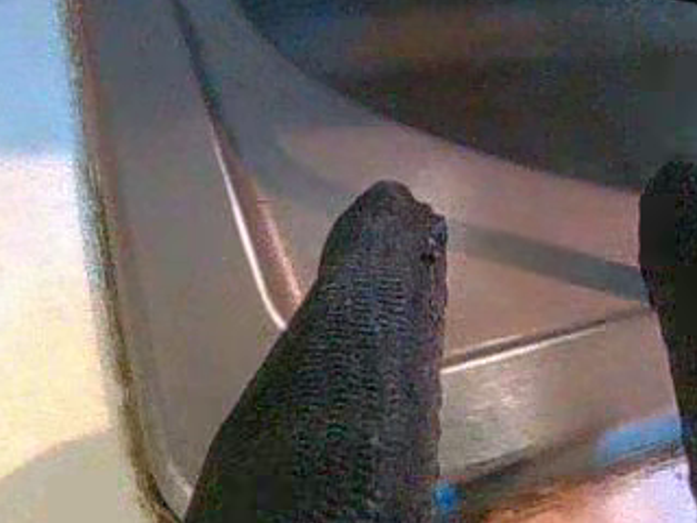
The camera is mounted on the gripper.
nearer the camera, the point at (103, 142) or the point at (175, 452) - the point at (175, 452)
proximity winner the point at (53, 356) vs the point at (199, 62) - the point at (53, 356)
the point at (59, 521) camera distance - 11.6 cm
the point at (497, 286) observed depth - 13.6 cm
